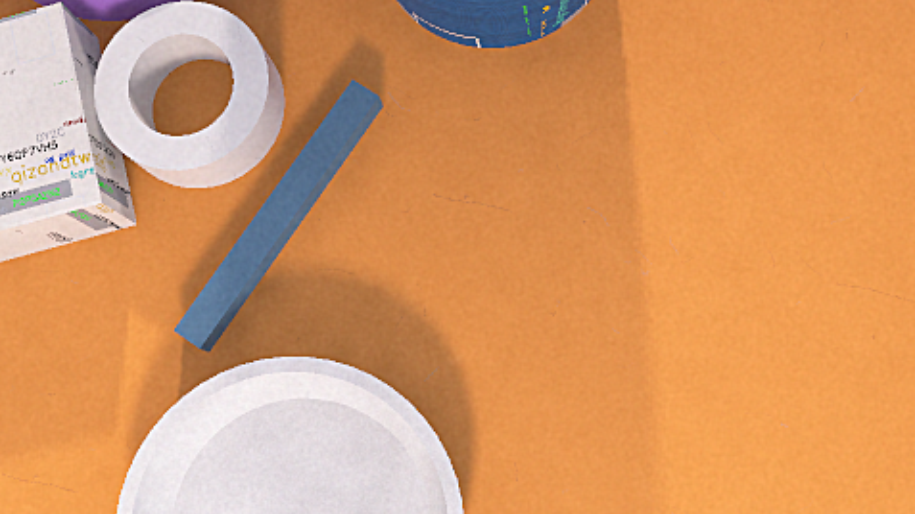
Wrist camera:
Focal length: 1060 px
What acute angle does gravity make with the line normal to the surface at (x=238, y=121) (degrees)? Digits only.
0
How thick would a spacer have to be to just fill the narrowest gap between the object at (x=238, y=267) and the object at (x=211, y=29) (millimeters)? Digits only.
12
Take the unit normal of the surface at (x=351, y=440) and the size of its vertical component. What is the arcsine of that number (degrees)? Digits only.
90
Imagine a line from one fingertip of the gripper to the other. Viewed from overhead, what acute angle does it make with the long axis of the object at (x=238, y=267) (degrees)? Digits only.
56
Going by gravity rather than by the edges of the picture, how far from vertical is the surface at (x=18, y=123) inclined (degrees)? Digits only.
90
